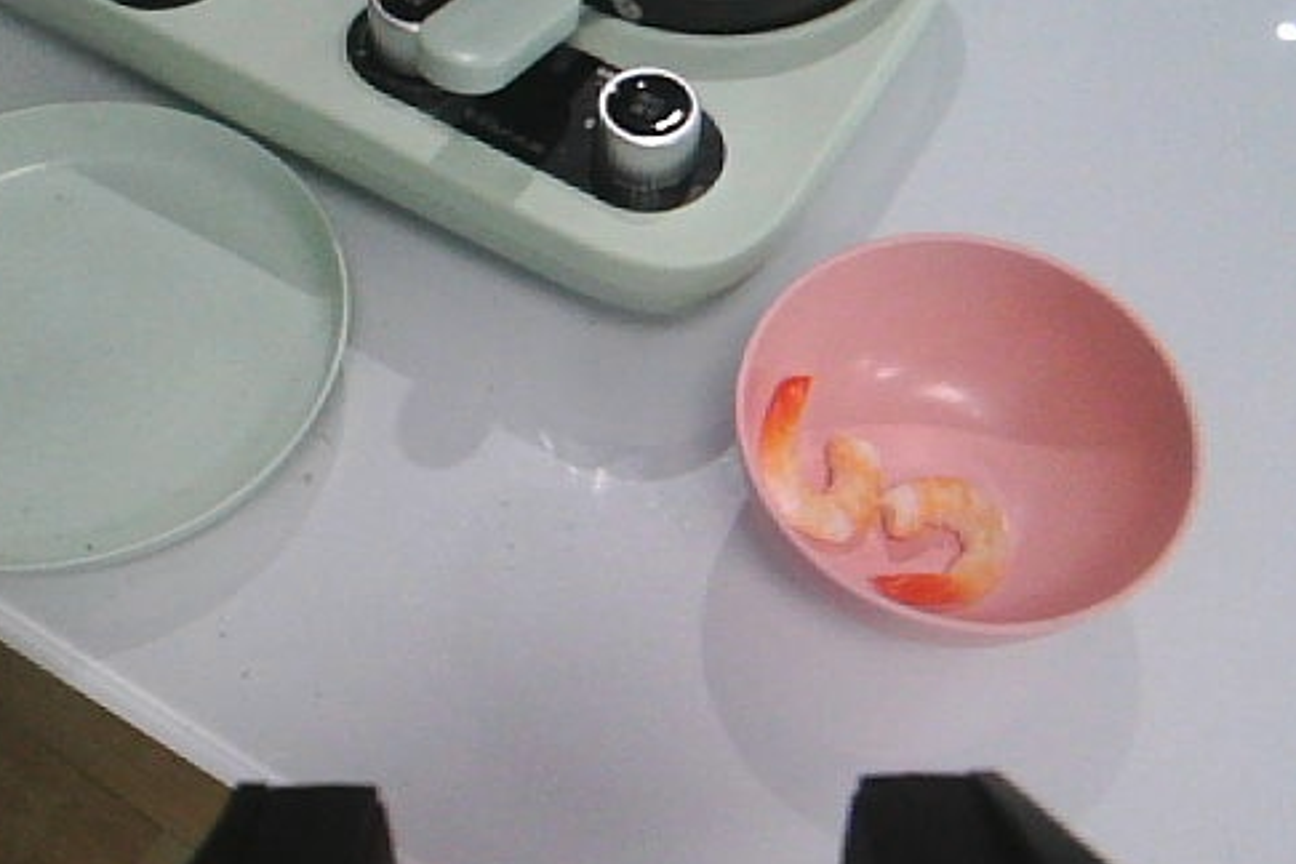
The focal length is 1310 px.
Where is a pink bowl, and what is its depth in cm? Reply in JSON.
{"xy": [964, 353], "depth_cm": 42.8}
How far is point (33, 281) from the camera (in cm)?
45.6
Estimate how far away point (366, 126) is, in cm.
42.0
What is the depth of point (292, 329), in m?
0.448
